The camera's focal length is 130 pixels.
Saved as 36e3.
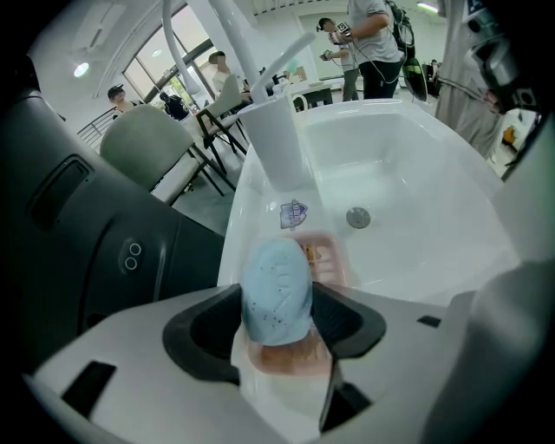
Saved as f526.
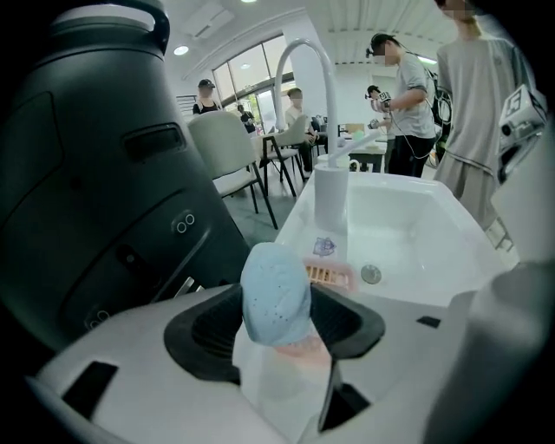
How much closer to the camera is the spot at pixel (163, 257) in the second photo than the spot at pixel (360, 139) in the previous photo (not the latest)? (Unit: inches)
3.8 in
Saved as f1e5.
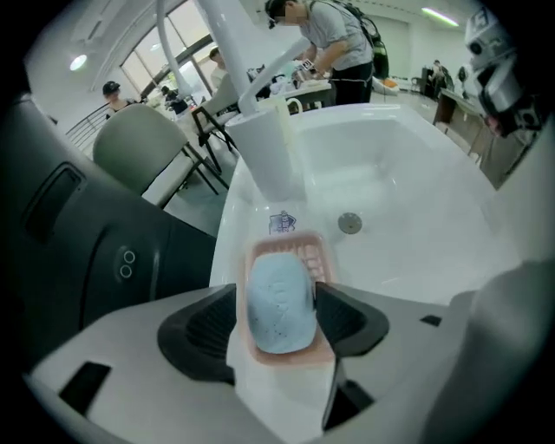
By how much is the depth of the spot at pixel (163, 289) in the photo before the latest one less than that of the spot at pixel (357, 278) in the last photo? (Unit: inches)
2.3 in
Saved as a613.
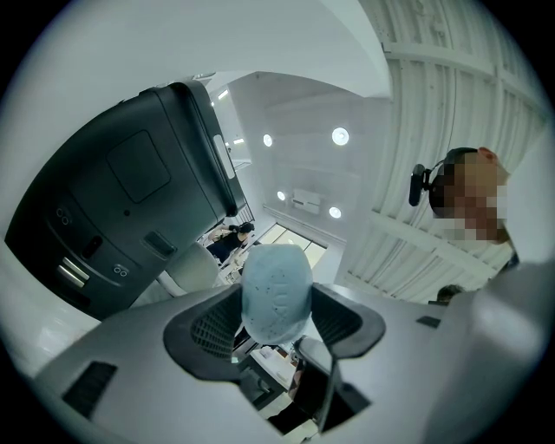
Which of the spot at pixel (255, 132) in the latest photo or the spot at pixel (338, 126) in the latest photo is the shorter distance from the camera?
the spot at pixel (338, 126) in the latest photo
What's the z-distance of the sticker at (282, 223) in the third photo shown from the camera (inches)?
6.6 in
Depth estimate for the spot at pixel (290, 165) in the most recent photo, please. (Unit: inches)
193.3 in
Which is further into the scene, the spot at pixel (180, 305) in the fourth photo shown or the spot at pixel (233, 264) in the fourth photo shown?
the spot at pixel (233, 264) in the fourth photo shown
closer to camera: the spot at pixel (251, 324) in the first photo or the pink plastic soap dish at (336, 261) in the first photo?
the spot at pixel (251, 324) in the first photo
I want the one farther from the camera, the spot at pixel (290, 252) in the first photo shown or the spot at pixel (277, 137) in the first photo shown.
the spot at pixel (277, 137) in the first photo shown
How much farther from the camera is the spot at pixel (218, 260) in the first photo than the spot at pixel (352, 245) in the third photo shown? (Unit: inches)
3.1 in
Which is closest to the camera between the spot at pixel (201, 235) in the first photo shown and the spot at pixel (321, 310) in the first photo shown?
the spot at pixel (321, 310) in the first photo shown
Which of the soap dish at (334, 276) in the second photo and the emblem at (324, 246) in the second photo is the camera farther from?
the emblem
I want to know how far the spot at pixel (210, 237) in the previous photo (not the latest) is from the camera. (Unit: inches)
15.9 in
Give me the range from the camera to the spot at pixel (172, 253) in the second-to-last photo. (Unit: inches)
9.3 in
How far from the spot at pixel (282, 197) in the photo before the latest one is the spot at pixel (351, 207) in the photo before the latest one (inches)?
8.9 in
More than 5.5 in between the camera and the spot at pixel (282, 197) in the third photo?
yes
